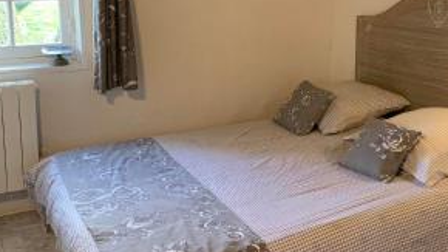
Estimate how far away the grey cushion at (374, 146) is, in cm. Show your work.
Opposite edges: (345, 141), (403, 166)
Actual size ≈ 29.1 cm
Apparent size = √((403 - 345)² + (166 - 141)²) = 63 px
Focal length ≈ 570 px
Depth = focal length × actual size / apparent size = 570 × 29.1 / 63 = 263.3 cm
